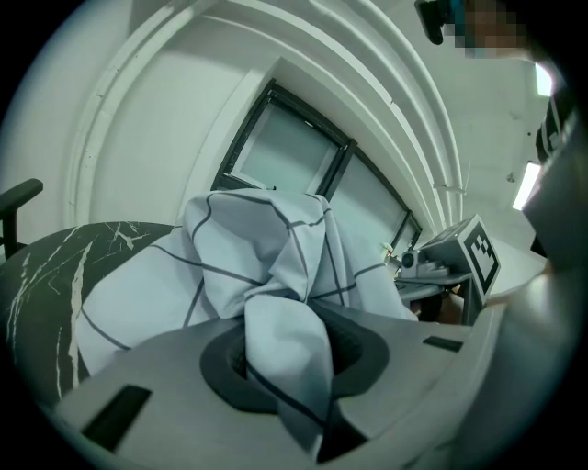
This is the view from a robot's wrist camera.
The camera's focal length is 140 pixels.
Q1. What depth does the camera see the surface at x=322, y=162 at?
A. 120.4 centimeters
B. 58.1 centimeters
A1. A.

Q2. What depth does the camera see the surface at x=361, y=202 at?
A. 74.7 centimeters
B. 37.5 centimeters
C. 148.8 centimeters
A2. C.

Q3. What depth does the camera see the surface at x=250, y=150 at?
A. 199.6 centimeters
B. 96.4 centimeters
A3. B.

